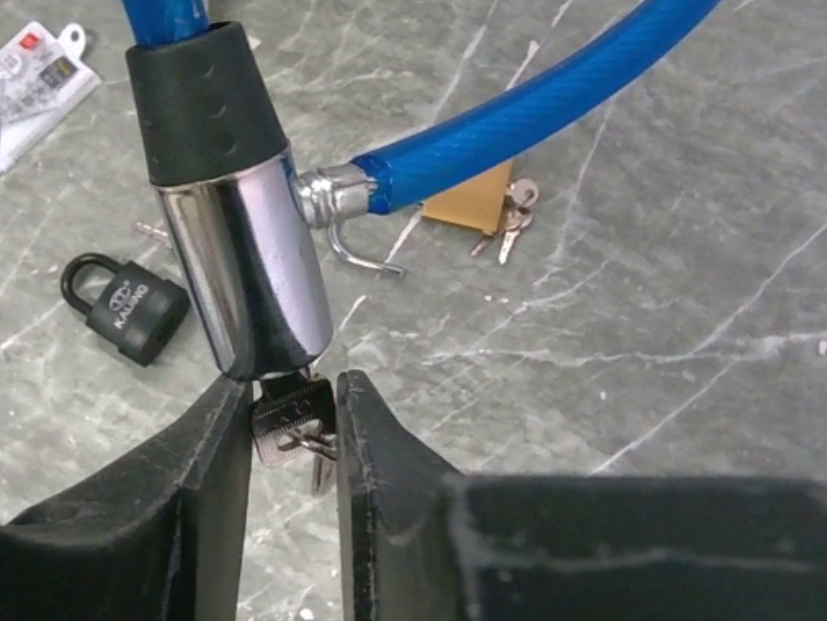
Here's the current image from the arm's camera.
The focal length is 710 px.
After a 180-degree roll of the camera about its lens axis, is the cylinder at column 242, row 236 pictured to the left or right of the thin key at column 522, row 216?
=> right
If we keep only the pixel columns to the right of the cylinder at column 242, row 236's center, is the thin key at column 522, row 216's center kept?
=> yes
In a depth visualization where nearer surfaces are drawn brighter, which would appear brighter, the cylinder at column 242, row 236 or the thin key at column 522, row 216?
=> the cylinder
